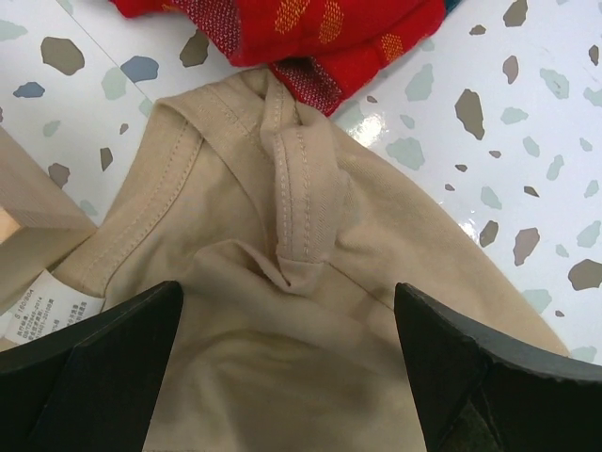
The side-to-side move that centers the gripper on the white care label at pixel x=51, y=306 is 9.6 centimeters to the left.
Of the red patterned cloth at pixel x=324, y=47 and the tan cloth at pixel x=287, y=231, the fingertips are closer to the tan cloth.
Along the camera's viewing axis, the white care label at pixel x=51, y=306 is 14.7 centimeters out.
